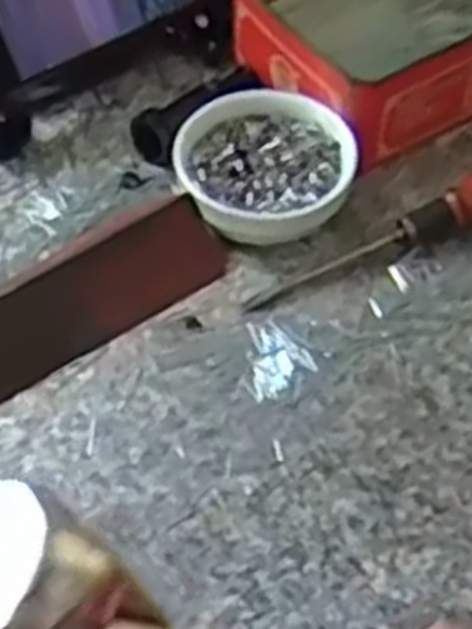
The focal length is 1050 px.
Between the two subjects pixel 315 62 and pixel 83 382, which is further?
pixel 315 62

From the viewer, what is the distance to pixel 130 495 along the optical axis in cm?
37.2

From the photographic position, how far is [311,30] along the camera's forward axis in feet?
1.764

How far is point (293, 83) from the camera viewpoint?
0.474 metres

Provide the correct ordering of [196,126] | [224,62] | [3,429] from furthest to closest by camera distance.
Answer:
[224,62] > [196,126] > [3,429]

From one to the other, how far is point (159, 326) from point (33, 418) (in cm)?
6.3

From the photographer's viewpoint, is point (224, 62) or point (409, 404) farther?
point (224, 62)

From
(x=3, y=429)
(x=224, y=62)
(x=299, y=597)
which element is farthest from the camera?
(x=224, y=62)

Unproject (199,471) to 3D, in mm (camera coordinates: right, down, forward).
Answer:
(-13, 57, 378)

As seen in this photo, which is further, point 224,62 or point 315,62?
point 224,62

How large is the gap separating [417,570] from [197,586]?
75 millimetres

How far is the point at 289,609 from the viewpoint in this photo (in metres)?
0.347

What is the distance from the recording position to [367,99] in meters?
0.441

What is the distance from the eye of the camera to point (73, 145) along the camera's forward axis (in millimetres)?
483

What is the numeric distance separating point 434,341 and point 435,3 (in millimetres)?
216

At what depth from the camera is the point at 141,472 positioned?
14.84 inches

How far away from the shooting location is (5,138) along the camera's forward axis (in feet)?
1.536

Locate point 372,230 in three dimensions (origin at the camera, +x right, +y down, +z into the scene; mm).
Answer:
(57, -35, 452)

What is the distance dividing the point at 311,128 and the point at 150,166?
0.072 meters

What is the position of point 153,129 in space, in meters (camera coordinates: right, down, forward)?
(-0.036, -0.079, 0.457)

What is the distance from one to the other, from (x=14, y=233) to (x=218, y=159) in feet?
0.303

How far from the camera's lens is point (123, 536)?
362mm

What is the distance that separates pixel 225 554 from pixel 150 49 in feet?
0.879
